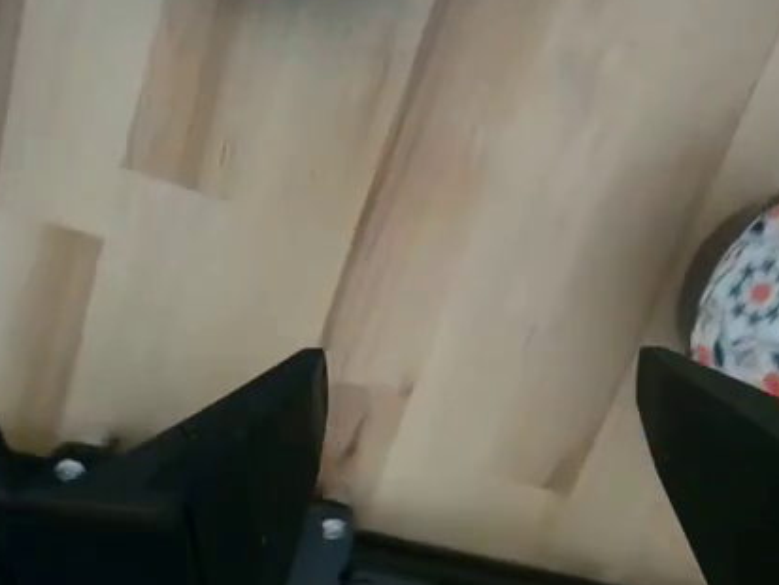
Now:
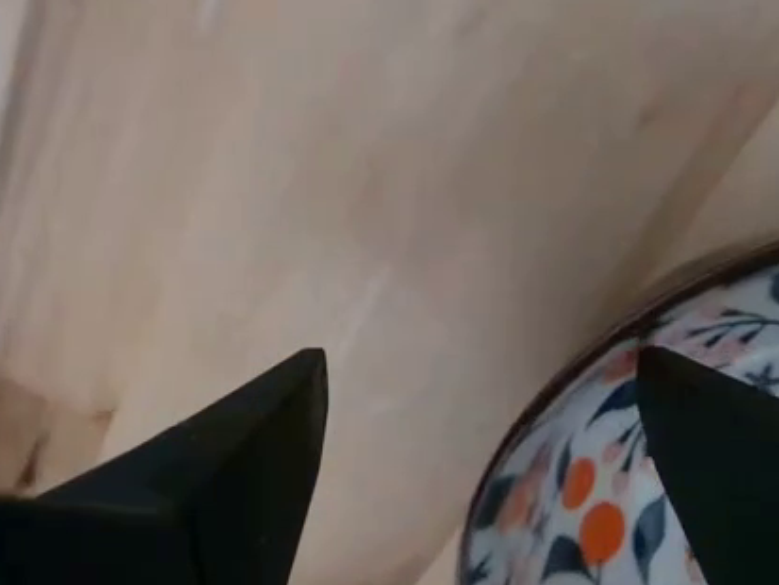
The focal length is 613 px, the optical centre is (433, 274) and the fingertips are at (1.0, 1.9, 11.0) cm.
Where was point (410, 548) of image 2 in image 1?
[590, 415]
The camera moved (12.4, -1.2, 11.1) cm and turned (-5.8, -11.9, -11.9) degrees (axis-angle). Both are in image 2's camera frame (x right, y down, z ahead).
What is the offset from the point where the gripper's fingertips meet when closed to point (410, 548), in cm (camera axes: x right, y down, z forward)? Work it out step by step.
In image 1: (590, 415)
Lens distortion: small
With the camera's turn undone = (590, 415) rotated by (5.8, 11.9, 11.9) degrees = (701, 403)
Parallax in x = 701 − 410 = 291 px
Pixels from centre = 701 − 433 = 268 px
Depth = (focal length × move right − pixels from centre × move ahead) ÷ parallax = (613 × 12.4 − 268 × 11.1) ÷ 291 = (7601.2 − 2974.8) ÷ 291 = 4626.4 ÷ 291 = 15.9 cm
Right of the camera = (x − centre x) × depth ÷ focal length = (410 − 433) × 15.9 ÷ 613 = -0.6 cm
Down from the camera = (y − centre y) × depth ÷ focal length = (548 − 274) × 15.9 ÷ 613 = 7.1 cm
Offset = (right, down, depth) − fingertips = (-0.6, 7.1, 15.9) − (1.0, 1.9, 11.0) = (-1.6, 5.2, 4.9) cm
Between the fingers? no
